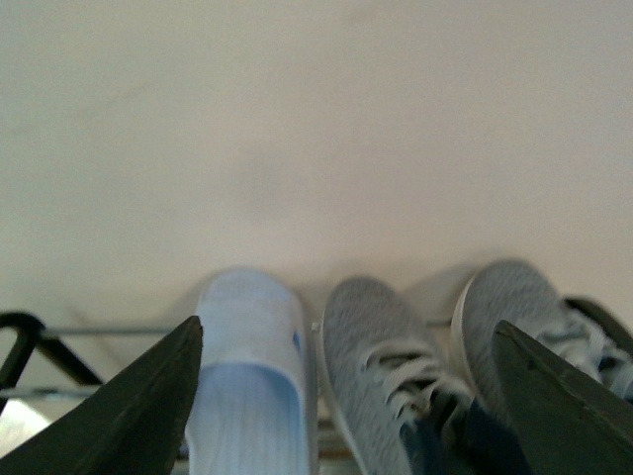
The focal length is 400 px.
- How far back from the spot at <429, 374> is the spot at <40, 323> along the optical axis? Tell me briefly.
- Roughly 11.7 cm farther from the camera.
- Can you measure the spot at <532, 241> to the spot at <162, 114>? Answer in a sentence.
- I get 26.6 cm.
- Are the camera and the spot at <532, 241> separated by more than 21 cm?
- yes
